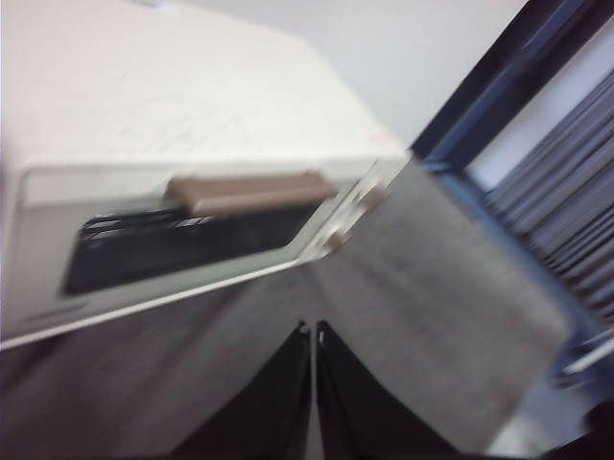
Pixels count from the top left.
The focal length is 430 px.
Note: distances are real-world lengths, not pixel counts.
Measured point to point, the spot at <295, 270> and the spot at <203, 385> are 7.9 inches apart.
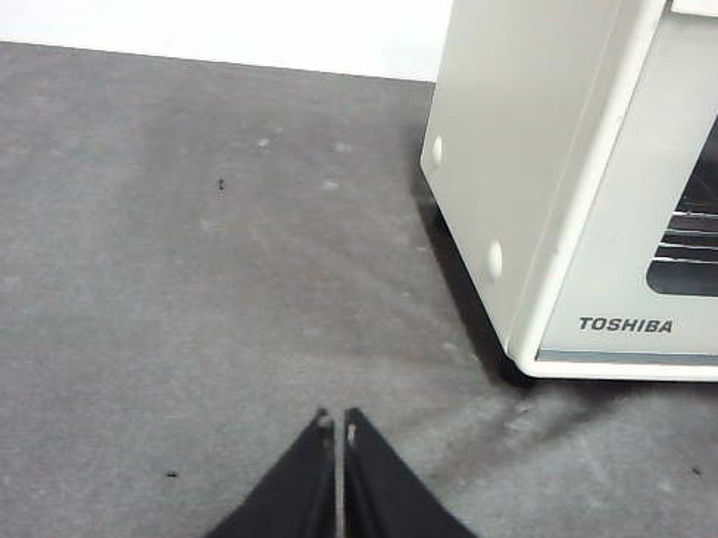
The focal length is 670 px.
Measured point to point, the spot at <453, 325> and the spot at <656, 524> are 5.2 inches apart.
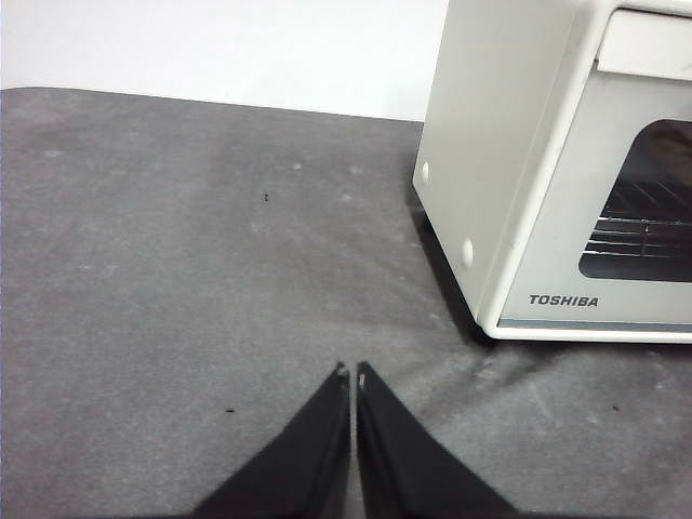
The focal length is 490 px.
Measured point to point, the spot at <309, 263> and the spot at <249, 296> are 2.4 inches apart.
